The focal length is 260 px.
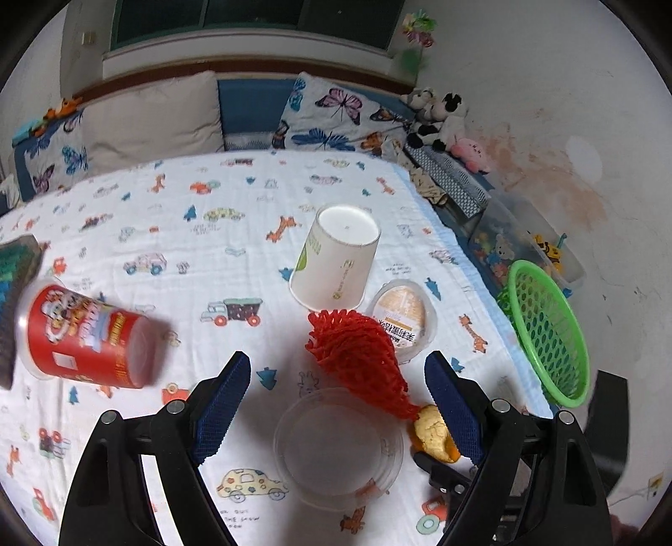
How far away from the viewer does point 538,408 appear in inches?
8.52

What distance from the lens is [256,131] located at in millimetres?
935

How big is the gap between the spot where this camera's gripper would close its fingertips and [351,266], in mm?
85

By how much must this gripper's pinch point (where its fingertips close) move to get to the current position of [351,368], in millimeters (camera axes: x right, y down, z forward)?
(11, 20, 36)

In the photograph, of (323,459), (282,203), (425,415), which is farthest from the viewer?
(282,203)

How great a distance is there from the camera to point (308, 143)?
93.8cm

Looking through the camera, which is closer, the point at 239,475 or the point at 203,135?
the point at 239,475

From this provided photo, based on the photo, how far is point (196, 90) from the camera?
656 mm

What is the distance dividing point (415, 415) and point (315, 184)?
1.108ft

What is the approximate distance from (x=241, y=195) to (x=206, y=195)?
52 mm

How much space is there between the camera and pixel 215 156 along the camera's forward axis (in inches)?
14.91

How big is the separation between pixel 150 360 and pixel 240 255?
142 millimetres

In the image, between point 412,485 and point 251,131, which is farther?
point 251,131

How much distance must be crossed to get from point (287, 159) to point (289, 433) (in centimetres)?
41.2

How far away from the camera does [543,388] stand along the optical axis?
0.234 metres

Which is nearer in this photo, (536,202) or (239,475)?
(239,475)

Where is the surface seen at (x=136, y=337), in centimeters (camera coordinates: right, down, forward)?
(-13.6, 3.5, 13.6)

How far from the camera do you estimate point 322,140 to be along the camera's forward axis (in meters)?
0.949

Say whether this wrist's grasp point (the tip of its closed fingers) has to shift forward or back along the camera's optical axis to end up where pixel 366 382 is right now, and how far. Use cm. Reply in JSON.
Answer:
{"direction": "forward", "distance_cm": 3.5}

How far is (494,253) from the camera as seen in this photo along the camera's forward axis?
788mm

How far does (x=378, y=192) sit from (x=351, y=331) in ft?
0.980

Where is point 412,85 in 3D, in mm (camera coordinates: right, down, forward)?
(506, -1323, 1269)

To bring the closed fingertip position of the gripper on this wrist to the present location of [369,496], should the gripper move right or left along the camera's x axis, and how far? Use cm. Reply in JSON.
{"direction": "right", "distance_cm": 2.6}

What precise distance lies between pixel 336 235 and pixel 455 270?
21.6cm

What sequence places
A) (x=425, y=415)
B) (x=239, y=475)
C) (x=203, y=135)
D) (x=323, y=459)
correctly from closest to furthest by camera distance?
(x=239, y=475), (x=323, y=459), (x=425, y=415), (x=203, y=135)

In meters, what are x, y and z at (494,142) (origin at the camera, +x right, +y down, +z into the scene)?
(0.755, -0.684, 0.919)

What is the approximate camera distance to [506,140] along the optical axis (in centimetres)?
85.4
